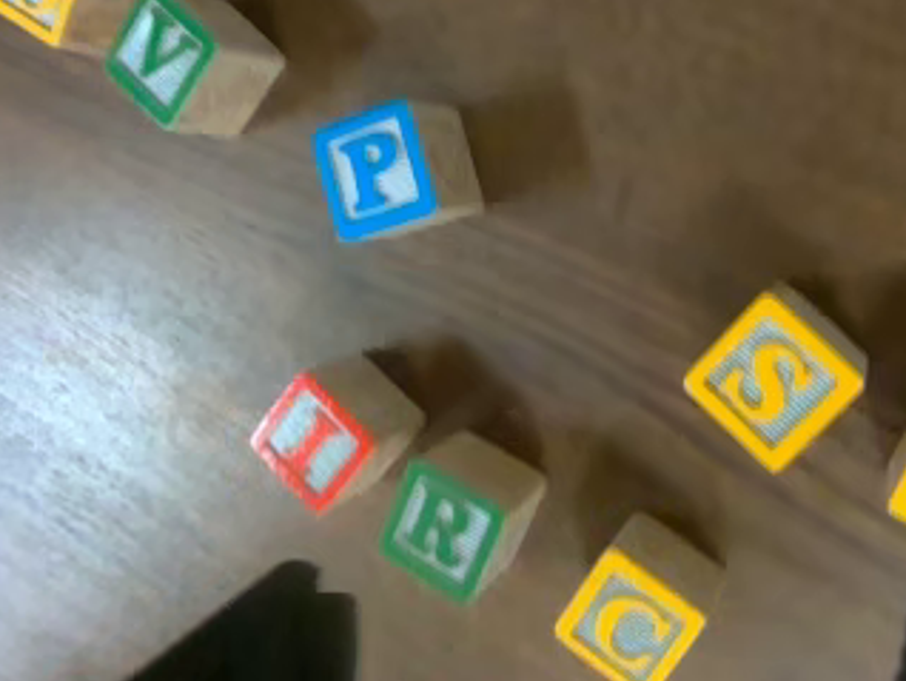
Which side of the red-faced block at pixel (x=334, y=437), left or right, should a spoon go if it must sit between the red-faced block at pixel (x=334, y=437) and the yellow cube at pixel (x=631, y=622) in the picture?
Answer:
right
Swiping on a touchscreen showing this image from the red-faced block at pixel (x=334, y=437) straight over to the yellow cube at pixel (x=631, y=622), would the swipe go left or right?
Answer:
right
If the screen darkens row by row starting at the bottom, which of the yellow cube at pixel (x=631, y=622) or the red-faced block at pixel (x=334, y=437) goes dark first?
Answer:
the yellow cube
